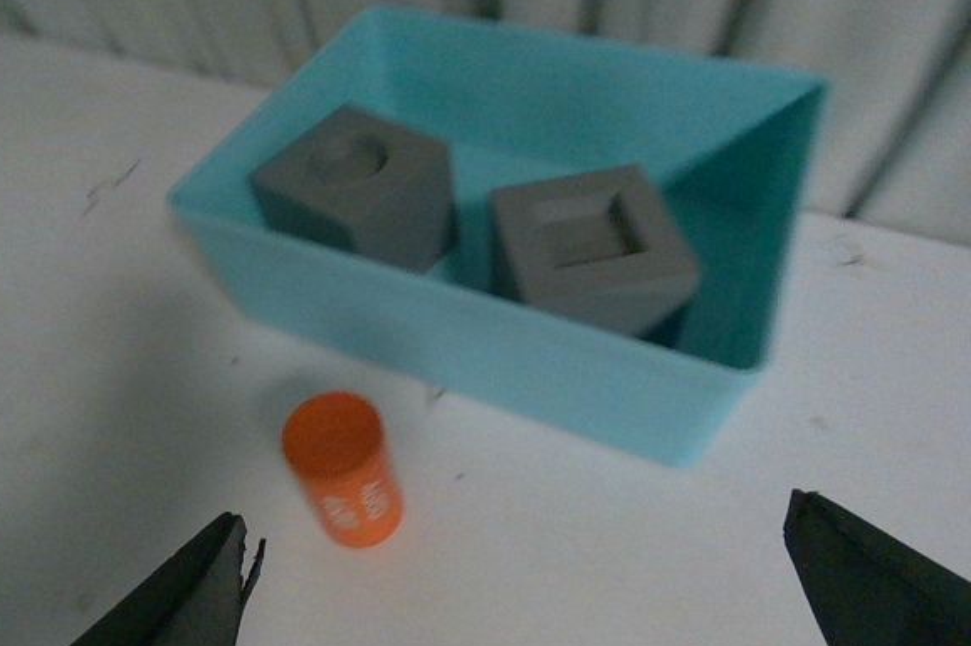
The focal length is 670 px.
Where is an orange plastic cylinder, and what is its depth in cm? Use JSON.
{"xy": [335, 435], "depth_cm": 29.7}
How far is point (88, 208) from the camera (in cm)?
54.5
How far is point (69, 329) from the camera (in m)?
0.466
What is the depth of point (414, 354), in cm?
38.2
